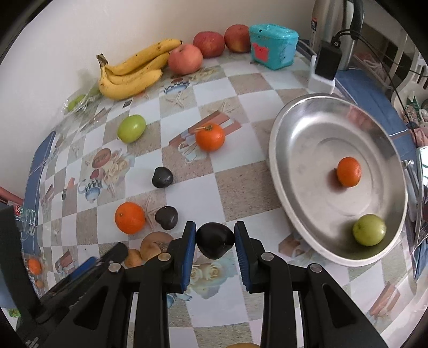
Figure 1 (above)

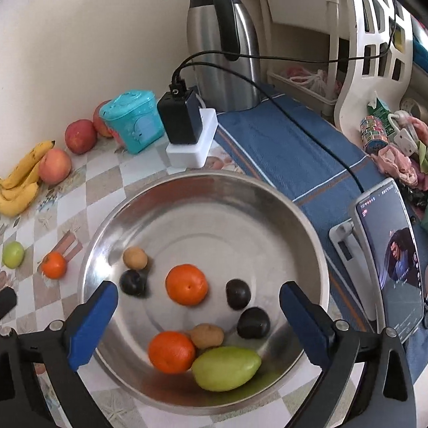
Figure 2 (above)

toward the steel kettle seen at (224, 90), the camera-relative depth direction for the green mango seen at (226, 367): farther
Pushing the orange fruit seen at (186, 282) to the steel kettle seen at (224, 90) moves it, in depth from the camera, farther
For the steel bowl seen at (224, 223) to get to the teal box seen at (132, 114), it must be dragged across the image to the left.
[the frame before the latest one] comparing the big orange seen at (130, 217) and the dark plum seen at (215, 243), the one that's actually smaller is the dark plum.
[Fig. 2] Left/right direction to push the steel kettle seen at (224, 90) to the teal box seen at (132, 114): left.
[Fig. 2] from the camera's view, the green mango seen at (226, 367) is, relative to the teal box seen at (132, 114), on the right.
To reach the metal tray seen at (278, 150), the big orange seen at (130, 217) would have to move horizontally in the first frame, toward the right.
